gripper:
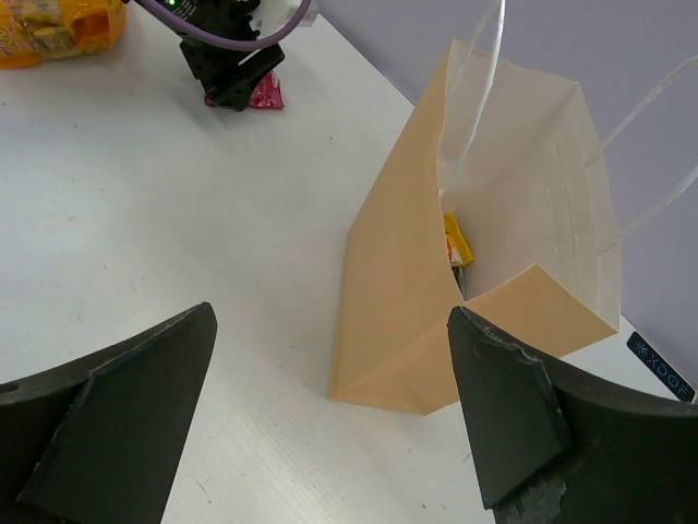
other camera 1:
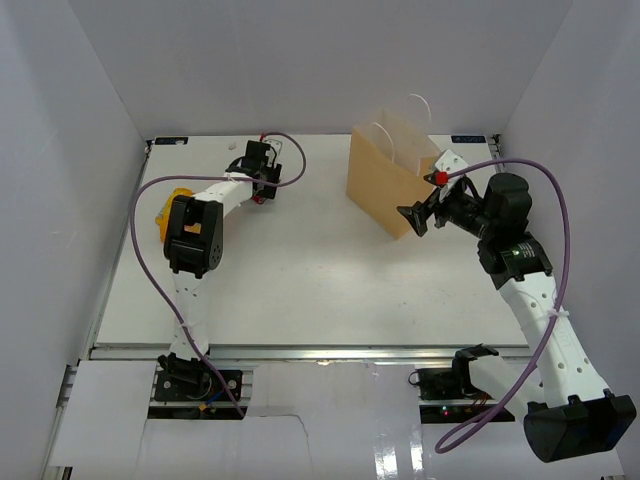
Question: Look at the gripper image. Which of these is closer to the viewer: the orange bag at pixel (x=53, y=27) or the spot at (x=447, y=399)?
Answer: The spot at (x=447, y=399) is in front.

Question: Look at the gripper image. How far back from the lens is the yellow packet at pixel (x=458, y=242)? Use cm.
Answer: Roughly 46.2cm from the viewpoint.

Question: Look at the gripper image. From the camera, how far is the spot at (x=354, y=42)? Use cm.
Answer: I'd estimate 70.6cm.

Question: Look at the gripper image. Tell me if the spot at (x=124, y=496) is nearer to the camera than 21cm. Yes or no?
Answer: Yes.

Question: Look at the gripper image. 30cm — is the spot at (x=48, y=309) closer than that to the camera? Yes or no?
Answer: No.

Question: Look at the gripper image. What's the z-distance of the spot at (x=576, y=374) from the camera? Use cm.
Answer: Close to 8.8cm.

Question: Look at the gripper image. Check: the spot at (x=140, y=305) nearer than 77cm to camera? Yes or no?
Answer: Yes.

